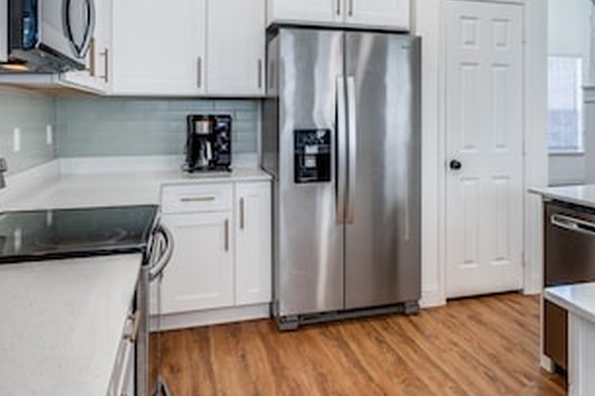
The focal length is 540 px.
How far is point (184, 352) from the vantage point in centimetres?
311

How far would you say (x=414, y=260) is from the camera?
133 inches

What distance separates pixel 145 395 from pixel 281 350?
1.37 metres

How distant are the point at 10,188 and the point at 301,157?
4.59 feet

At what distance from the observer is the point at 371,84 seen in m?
3.17

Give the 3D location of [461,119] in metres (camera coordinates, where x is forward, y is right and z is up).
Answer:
(3.50, 1.11, 0.52)

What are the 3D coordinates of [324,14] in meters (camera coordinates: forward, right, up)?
(3.27, 0.18, 1.15)

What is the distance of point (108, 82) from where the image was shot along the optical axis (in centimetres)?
323

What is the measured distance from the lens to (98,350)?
1.05 meters

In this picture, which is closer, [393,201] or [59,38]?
[59,38]

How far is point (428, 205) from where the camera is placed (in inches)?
138

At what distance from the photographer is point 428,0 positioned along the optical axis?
331cm

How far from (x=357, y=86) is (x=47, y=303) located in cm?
225

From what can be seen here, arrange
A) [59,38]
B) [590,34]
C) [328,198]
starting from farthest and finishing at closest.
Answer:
[590,34] > [328,198] > [59,38]

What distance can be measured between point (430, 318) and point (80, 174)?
2.30 meters

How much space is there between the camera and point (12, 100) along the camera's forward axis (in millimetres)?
2633

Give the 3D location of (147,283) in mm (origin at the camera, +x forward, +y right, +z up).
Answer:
(1751, -429, -239)

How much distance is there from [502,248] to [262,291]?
164 centimetres

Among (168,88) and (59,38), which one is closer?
(59,38)

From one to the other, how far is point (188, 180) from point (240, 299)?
2.52 feet

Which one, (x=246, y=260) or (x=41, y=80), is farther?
(x=246, y=260)

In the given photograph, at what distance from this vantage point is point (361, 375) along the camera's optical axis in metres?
2.74

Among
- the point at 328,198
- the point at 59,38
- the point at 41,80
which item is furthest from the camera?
the point at 328,198
